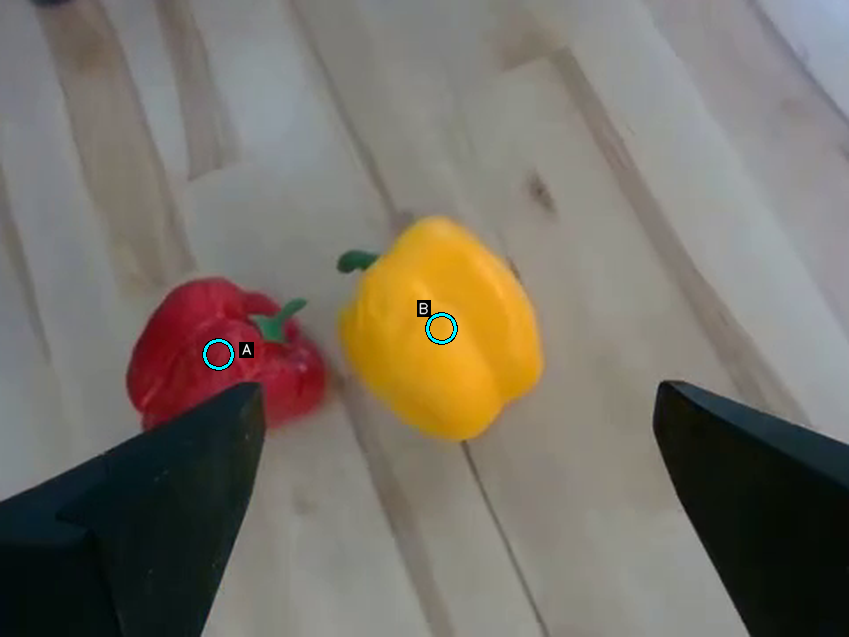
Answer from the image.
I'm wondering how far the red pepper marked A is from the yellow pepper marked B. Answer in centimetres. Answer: 8.6 cm
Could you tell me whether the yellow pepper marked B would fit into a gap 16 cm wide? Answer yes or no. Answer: Yes
